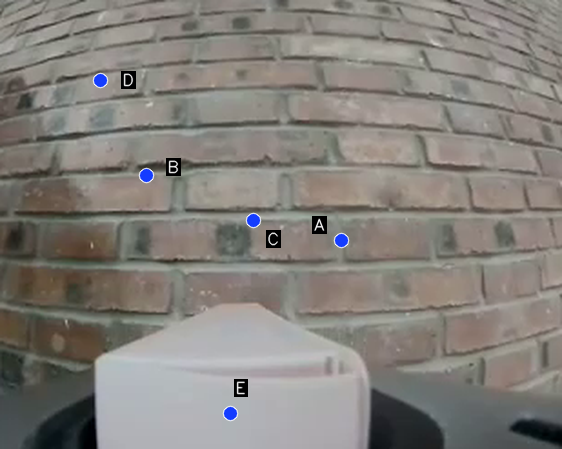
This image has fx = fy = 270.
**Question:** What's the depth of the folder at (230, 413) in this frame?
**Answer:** 6.9 cm.

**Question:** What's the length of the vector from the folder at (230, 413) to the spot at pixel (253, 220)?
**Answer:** 23.8 cm.

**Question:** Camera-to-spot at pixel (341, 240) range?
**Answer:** 30.6 cm.

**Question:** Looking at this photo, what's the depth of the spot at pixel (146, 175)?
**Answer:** 29.7 cm.

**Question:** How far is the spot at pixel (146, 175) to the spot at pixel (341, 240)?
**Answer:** 23.8 cm.

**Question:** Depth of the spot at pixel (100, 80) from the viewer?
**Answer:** 32.4 cm.

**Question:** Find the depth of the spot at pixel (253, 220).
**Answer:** 29.9 cm.

